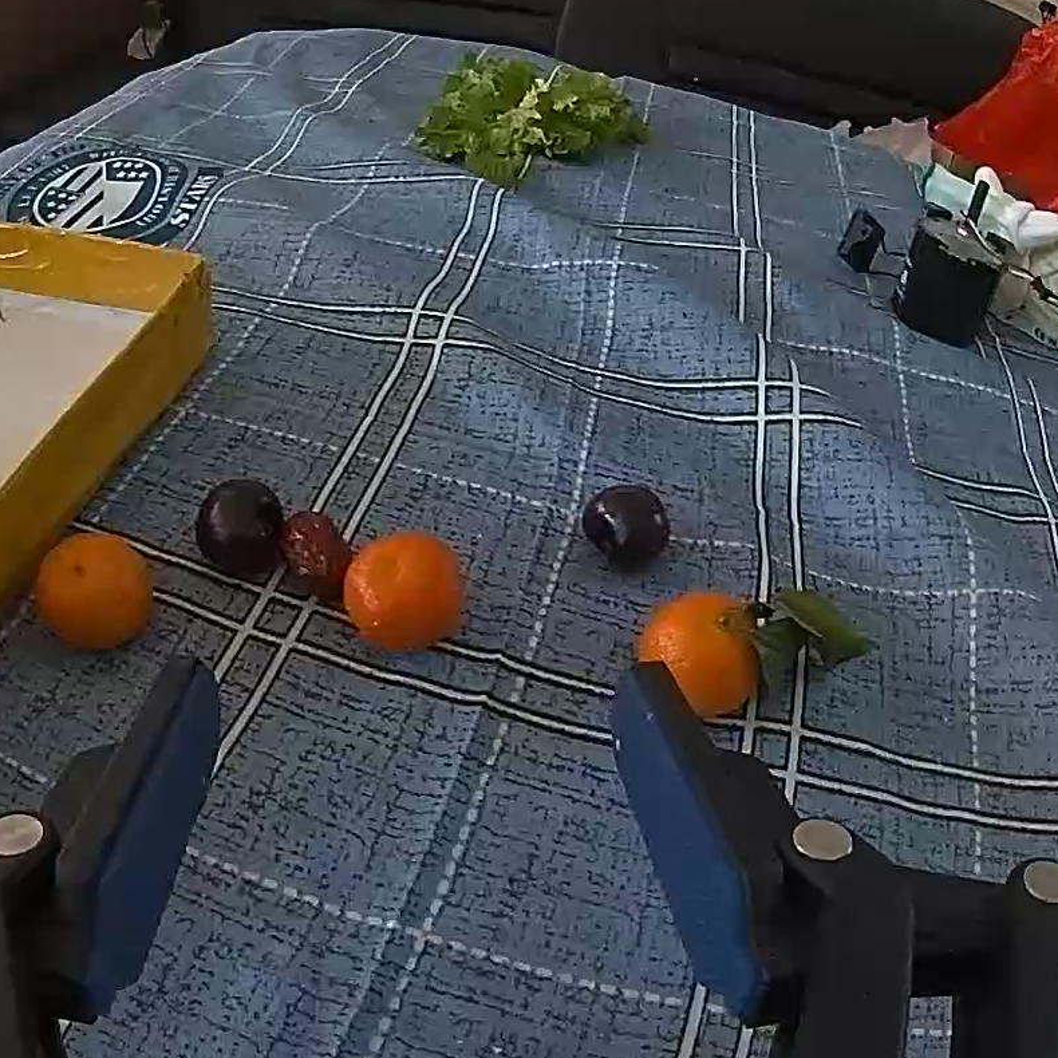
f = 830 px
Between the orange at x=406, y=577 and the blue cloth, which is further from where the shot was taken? The orange is the farther one.
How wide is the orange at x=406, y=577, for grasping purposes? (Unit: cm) That'd be about 3.4 centimetres.
